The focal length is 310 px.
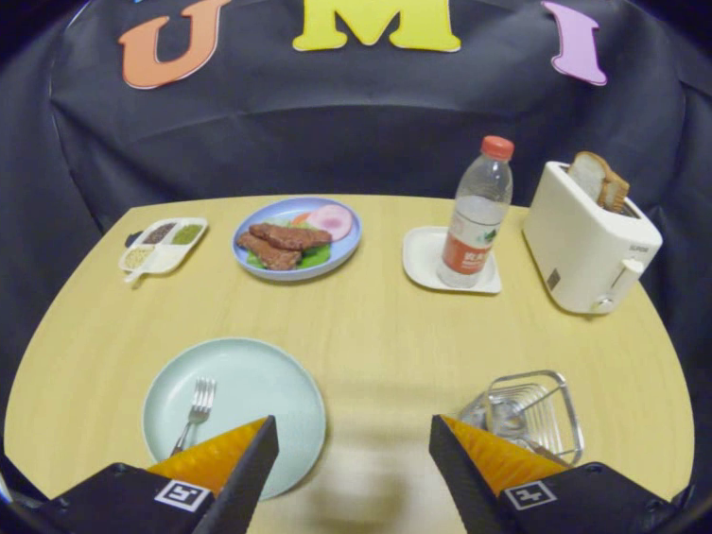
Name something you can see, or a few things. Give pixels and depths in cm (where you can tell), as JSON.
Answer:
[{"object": "wire cutlery holder", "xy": [533, 413]}, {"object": "pale green round plate", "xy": [273, 389], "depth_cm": 28.5}, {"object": "silver metal fork", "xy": [196, 414], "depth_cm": 25.4}, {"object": "light wooden table", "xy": [368, 323], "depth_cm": 36.4}]

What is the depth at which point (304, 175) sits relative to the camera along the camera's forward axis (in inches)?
26.85

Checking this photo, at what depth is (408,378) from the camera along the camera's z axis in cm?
30.2

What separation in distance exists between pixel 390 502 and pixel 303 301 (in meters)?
0.294

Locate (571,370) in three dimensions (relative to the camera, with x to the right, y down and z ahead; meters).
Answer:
(0.271, 0.140, 0.288)

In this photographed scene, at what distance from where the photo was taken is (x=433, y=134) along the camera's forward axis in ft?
1.957

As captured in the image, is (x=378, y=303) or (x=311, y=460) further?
(x=378, y=303)

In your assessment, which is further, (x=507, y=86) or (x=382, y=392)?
(x=507, y=86)

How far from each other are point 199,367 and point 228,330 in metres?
0.072

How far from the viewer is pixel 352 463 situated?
22.6 centimetres

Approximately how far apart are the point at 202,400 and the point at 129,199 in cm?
79.2

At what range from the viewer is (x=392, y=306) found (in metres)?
0.385

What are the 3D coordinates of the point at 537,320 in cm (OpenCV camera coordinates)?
(24.7, 7.8, 35.6)

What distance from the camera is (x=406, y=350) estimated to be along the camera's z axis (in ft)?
1.088

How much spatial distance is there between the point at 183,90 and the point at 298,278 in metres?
0.613

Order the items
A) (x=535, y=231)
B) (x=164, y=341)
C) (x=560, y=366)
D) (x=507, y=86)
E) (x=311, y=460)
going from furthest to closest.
(x=507, y=86) → (x=535, y=231) → (x=164, y=341) → (x=560, y=366) → (x=311, y=460)

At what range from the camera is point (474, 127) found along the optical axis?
0.570m

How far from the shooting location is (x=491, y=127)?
56.3cm
